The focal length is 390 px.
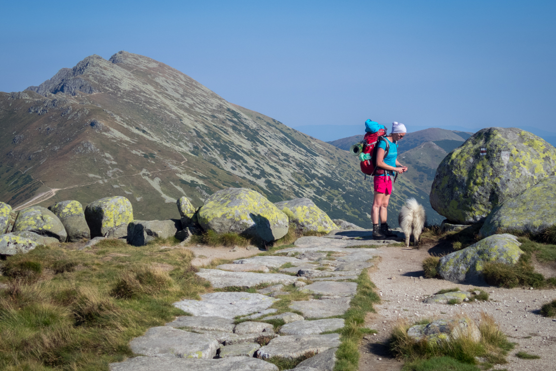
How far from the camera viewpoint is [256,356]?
18.8ft

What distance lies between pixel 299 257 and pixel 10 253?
35.4 feet

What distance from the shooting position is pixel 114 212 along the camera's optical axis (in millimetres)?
22667

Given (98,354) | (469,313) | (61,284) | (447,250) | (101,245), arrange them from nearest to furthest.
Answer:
(98,354), (469,313), (61,284), (447,250), (101,245)

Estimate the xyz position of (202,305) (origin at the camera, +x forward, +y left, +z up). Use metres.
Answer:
(8.17, 1.59, -2.54)

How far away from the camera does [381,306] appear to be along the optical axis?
8.35 metres

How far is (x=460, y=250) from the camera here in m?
11.5

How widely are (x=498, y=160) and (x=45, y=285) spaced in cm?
1479

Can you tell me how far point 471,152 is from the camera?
1498 cm

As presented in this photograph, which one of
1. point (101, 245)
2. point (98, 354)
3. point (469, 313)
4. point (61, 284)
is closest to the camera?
point (98, 354)

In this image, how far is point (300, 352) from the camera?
223 inches

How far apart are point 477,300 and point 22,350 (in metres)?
8.48

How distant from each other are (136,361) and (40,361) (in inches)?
49.9

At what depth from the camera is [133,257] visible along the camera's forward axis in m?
13.4

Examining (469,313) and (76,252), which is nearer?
(469,313)

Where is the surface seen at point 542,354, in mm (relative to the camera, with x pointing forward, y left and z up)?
(5380, -3705, -2370)

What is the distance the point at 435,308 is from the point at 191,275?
19.9ft

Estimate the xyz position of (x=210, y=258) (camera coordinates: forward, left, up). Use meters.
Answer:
(14.53, 2.56, -2.76)

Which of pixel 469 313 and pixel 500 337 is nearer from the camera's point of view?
pixel 500 337

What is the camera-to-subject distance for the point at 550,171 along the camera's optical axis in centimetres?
1418

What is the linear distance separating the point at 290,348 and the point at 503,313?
14.7ft

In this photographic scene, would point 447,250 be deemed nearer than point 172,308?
No

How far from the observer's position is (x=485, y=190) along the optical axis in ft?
45.9
